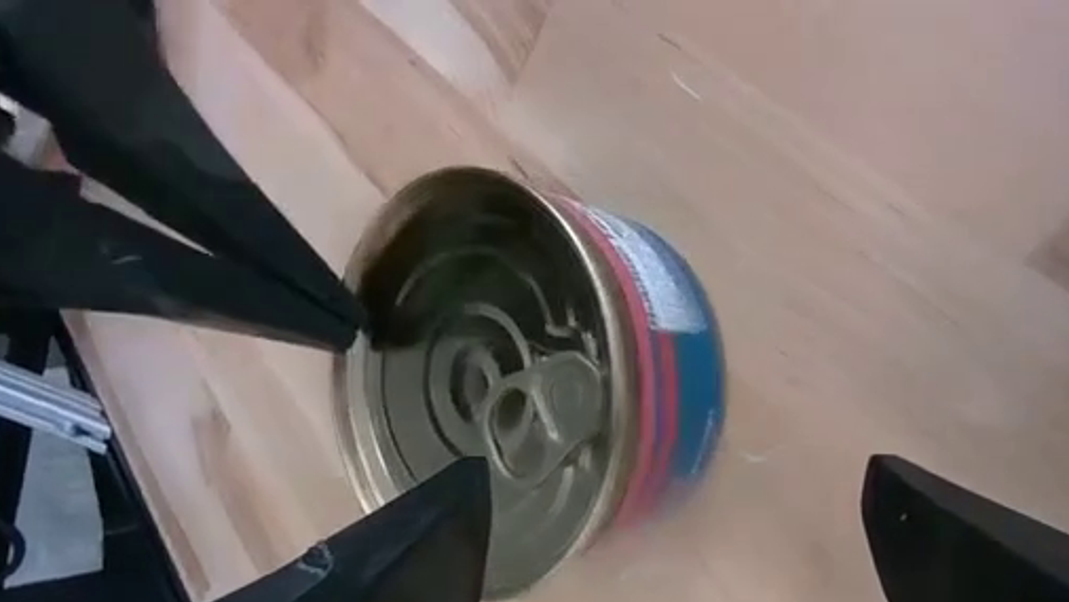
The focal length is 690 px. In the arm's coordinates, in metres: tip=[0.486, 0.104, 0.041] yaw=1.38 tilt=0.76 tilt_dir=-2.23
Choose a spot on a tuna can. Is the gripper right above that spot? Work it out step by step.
Tuna can: pixel (535, 360)
Spot straight below the gripper: (809, 464)
Gap right in the image ≈ -0.036 m
Gap up in the image ≈ 0.021 m
Image right, in the arm's axes = (cos(yaw), sin(yaw)) = (cos(1.38), sin(1.38)) = (0.190, 0.982)
Image up, in the arm's axes = (-sin(yaw), cos(yaw)) = (-0.982, 0.190)
Move = gap right · image right + gap up · image up = -0.036 · (0.190, 0.982) + 0.021 · (-0.982, 0.190) = (-0.027, -0.031) m
Target = tip + move = (0.486, 0.104) + (-0.027, -0.031) = (0.459, 0.073) m
Length of the move = √((-0.027)² + (-0.031)²) = 0.041 m
Lined up (within 0.02 m)? 0.041 ≥ 0.02, so no
